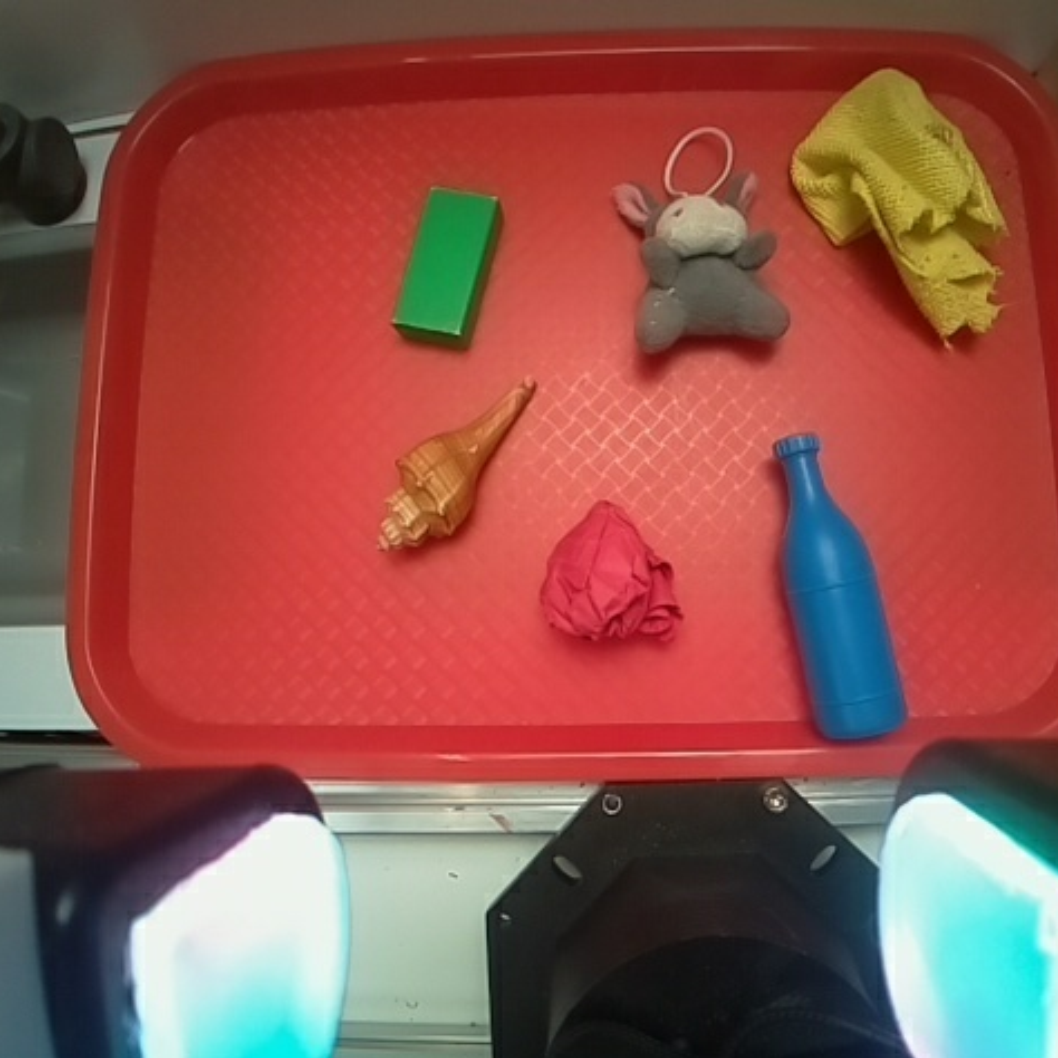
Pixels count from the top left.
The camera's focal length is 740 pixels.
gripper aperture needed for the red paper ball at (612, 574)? 4.9 centimetres
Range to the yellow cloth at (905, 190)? 27.1 centimetres
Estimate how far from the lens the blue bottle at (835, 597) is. 26.5 centimetres
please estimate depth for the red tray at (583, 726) 29.1 centimetres
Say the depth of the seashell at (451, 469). 28.7 centimetres
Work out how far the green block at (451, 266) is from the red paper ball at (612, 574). 14.5 centimetres
